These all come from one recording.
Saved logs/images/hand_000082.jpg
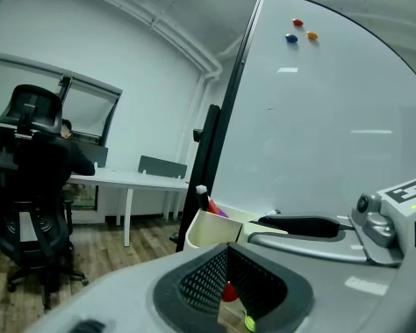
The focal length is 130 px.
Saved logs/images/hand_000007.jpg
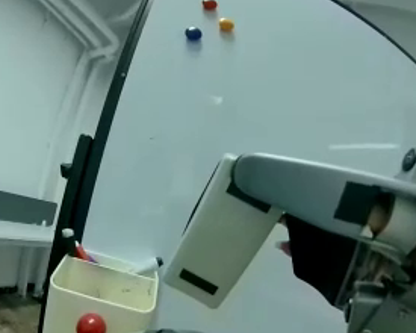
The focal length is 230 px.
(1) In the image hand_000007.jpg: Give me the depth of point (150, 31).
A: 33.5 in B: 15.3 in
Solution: B
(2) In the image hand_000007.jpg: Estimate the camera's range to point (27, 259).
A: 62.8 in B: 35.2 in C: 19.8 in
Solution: A
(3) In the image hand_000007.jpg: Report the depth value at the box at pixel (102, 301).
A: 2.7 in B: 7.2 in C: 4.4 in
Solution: B
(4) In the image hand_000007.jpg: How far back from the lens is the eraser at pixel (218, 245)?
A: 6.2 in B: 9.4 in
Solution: A
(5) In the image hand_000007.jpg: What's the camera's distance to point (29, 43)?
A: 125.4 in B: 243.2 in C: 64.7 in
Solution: C
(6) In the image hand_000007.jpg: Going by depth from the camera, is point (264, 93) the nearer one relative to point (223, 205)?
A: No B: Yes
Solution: A
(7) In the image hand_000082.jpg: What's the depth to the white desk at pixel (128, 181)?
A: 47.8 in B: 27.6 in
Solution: A
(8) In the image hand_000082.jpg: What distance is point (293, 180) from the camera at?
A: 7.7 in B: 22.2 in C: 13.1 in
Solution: A
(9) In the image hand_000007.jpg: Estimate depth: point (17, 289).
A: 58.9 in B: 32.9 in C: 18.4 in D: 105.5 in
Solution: A
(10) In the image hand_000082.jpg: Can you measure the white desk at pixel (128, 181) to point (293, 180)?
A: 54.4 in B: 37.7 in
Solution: A
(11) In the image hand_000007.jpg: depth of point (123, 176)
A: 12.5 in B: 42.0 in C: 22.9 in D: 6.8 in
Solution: A
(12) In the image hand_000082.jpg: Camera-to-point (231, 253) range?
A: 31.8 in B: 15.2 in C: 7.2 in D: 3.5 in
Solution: D
